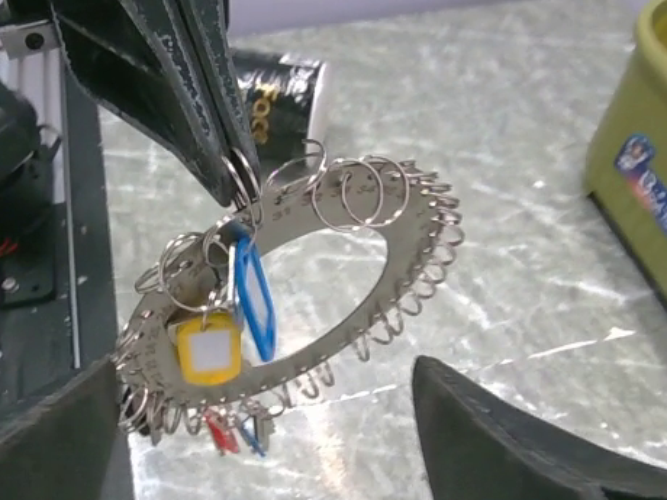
is the bin at 660,163 down or up from the yellow key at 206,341 in the photo? one word answer Answer: Up
To get the bin at 660,163 onto the blue-headed key tag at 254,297, is the required image direction down or up? Answer: Down
The bin at 660,163 stays where it is. Does the blue-headed key tag need to be moved left or right to reach it? Answer: Right
Tell me whether the bin at 660,163 has to head closer to the camera or farther from the camera to reach the yellow key. Answer: Closer
With respect to the bin at 660,163, where is the blue-headed key tag in depth from the camera: farther or closer? Answer: Closer
To end up at the bin at 660,163, should the yellow key be nudged left or right? Answer: Right
